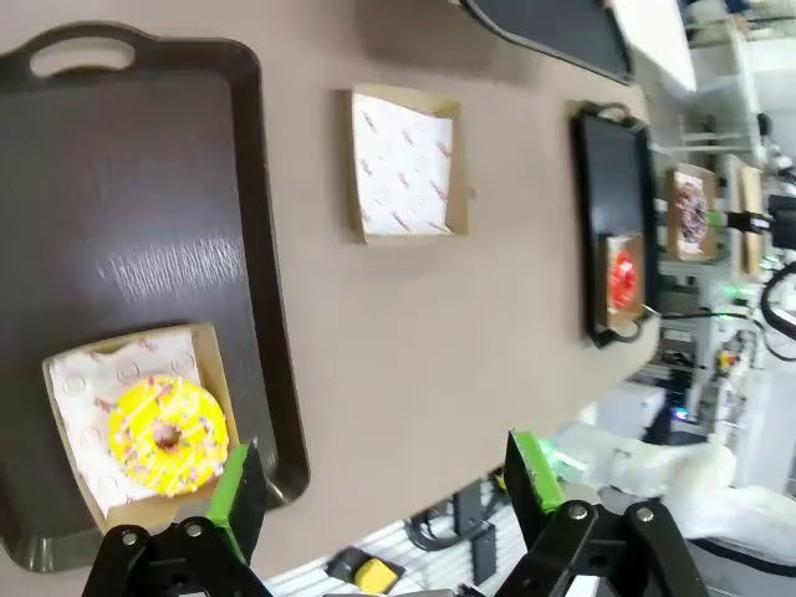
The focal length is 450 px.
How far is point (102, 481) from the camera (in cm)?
27.0
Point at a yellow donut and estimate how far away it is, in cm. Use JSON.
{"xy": [169, 440], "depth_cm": 28.8}
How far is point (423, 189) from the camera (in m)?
0.450
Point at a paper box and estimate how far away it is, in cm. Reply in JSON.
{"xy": [407, 143], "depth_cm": 43.2}
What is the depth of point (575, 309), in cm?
64.8
